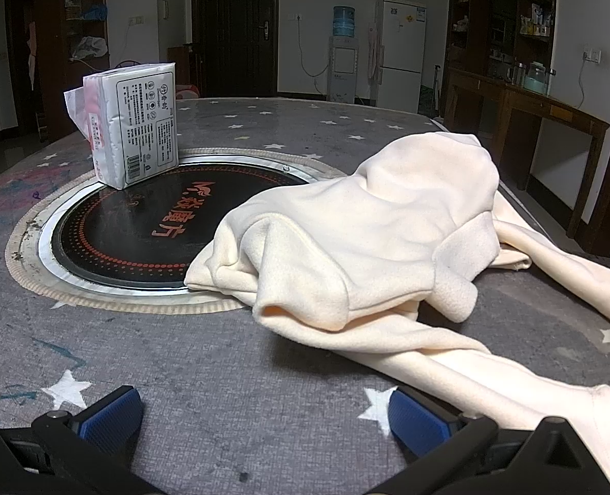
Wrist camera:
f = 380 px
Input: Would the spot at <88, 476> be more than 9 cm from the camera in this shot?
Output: nope
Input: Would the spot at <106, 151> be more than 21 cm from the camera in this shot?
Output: yep
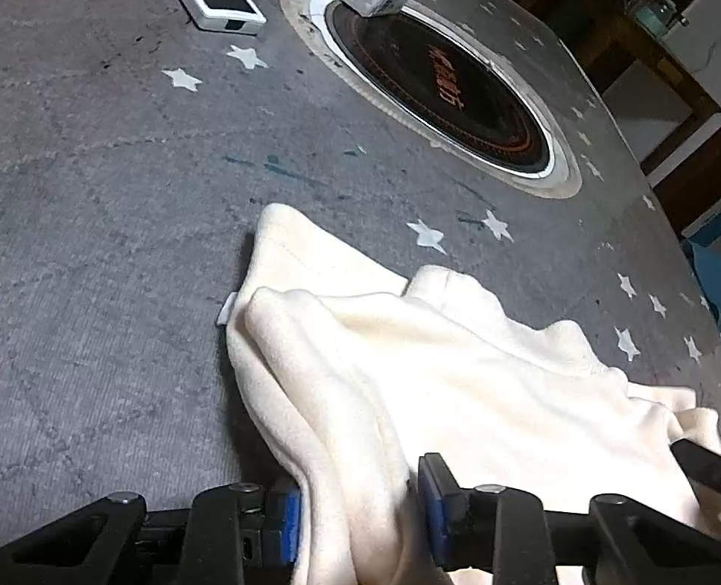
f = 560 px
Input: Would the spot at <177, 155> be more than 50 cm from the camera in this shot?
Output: nope
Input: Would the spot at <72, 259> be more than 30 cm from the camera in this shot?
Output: nope
